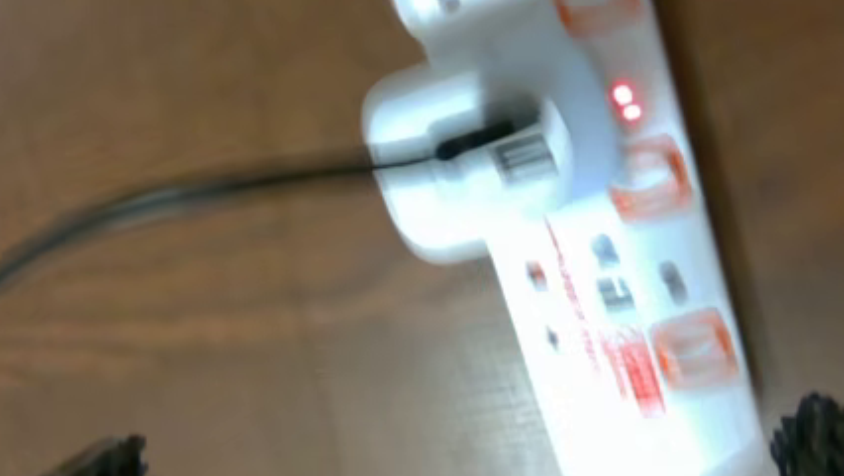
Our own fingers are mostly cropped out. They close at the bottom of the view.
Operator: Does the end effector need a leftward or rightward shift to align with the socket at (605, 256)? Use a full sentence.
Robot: To bring the tool in line with the socket at (605, 256), nudge it right.
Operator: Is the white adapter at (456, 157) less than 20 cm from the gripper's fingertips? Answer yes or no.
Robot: Yes.
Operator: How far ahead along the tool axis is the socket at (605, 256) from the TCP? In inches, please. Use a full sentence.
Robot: The remaining forward travel before the fingers are even with the socket at (605, 256) is 3.9 in.
